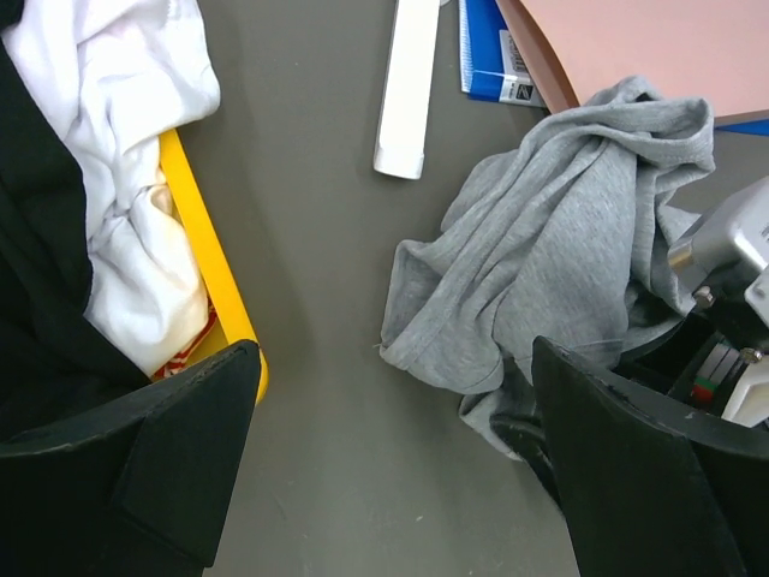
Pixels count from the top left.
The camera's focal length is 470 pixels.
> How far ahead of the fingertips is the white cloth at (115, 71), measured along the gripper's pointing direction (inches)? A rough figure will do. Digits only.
5
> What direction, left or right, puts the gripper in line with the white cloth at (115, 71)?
left
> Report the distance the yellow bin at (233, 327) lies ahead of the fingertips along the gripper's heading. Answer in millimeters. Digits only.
38
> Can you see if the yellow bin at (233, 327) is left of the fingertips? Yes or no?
Yes.
